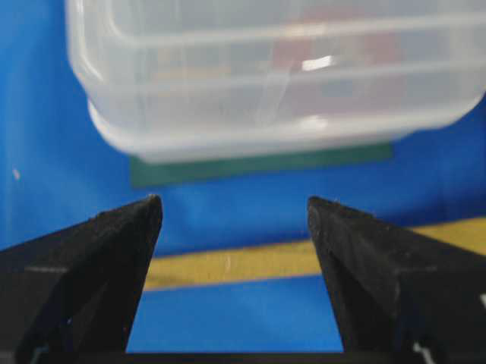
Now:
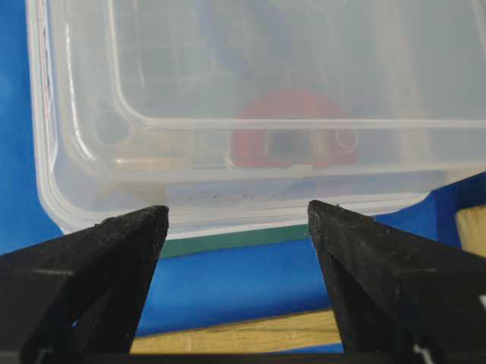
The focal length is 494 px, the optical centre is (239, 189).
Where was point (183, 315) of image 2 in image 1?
[222, 236]
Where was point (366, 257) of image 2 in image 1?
on the gripper
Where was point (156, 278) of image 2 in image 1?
[194, 198]
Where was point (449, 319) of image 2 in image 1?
on the gripper
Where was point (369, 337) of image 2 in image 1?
on the gripper
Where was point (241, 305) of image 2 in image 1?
[282, 227]
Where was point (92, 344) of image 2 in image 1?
on the gripper
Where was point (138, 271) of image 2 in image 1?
on the gripper
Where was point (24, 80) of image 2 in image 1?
out of view
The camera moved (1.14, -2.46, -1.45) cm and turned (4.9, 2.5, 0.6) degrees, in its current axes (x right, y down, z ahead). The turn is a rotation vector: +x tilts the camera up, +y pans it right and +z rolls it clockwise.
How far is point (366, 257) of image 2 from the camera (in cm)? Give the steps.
In image 1: it moves with the camera, so can't triangulate
Depth: about 10.4 cm
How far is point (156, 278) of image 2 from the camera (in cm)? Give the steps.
In image 1: (194, 198)
Lens distortion: small
Corrected for the turn = (194, 198) rotated by (-4.9, -2.5, -0.6) degrees = (172, 241)
Disparity in y = 241 - 278 = -37 px
Pixels from centre = 241 - 189 = 52 px
Depth = (focal length * move down - pixels from centre * move ahead) / disparity = (494 * (-2.46) - 52 * (-1.45)) / (-37) = (-1215.24 - (-75.4)) / (-37) = -1139.84 / (-37) = 30.8 cm
